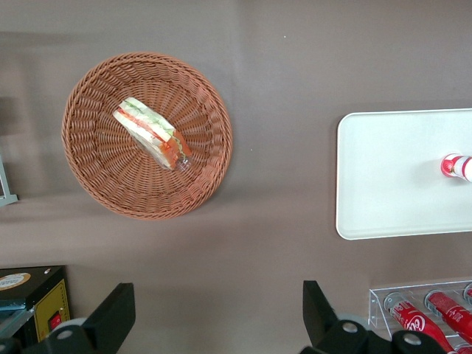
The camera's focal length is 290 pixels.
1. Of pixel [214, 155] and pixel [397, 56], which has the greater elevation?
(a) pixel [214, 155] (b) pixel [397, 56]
a
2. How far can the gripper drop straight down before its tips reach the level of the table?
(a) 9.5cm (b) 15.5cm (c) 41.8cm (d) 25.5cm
c
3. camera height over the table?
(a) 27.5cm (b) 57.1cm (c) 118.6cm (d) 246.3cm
b
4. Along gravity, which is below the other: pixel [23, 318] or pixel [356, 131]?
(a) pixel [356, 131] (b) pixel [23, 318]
a
